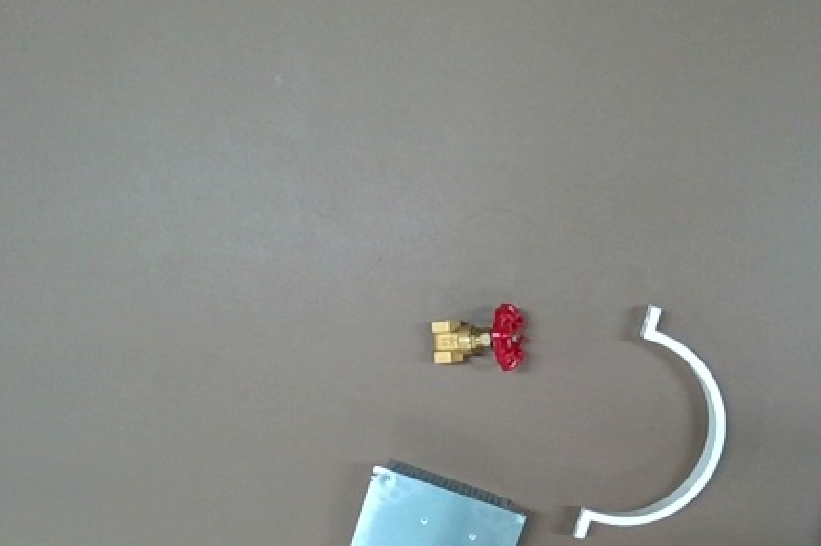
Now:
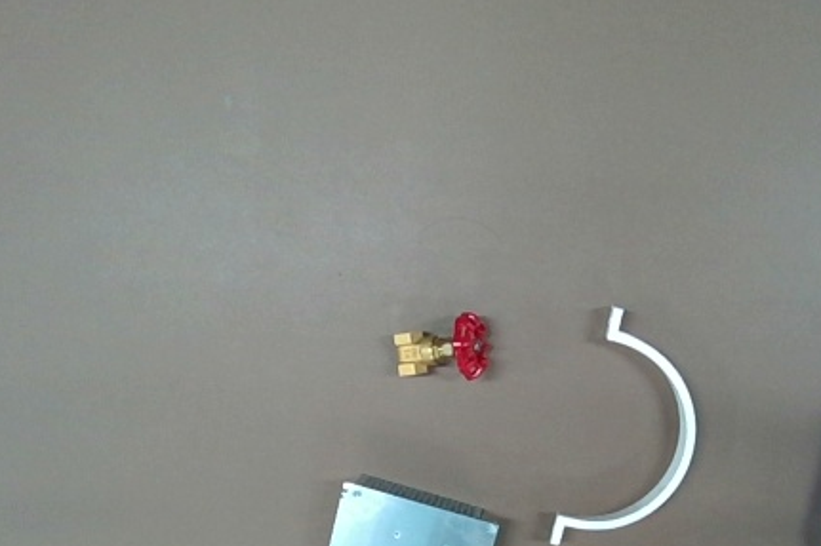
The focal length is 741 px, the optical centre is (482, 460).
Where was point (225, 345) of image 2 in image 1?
[261, 323]
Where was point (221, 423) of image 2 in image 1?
[253, 401]
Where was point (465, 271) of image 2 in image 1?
[506, 262]
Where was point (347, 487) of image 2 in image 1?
[377, 472]
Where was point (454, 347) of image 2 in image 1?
[492, 337]
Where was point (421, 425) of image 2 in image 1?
[453, 413]
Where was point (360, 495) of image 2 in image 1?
[390, 480]
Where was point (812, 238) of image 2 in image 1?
out of view
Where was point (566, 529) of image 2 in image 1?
[591, 524]
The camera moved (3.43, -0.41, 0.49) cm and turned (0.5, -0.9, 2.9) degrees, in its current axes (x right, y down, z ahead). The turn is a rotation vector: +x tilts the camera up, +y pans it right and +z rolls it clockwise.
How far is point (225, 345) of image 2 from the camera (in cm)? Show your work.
Same point in image 1: (261, 323)
Lens distortion: small
With the camera's turn undone = (261, 323) rotated by (-0.5, 0.9, -2.9) degrees = (268, 341)
Disparity in x = 268 - 225 = 43 px
Pixels from centre = 268 - 482 = -214 px
Depth = (focal length * move right - pixels from centre * move ahead) / disparity = (741 * 3.43 - (-214) * 0.49) / 43 = (2541.63 - (-104.86)) / 43 = 2646.49 / 43 = 61.5 cm
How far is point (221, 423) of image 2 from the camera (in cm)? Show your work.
Same point in image 1: (253, 401)
Lens distortion: small
With the camera's turn undone = (253, 401) rotated by (-0.5, 0.9, -2.9) degrees = (263, 419)
Disparity in x = 263 - 221 = 42 px
Pixels from centre = 263 - 482 = -219 px
Depth = (focal length * move right - pixels from centre * move ahead) / disparity = (741 * 3.43 - (-219) * 0.49) / 42 = (2541.63 - (-107.31)) / 42 = 2648.94 / 42 = 63.1 cm
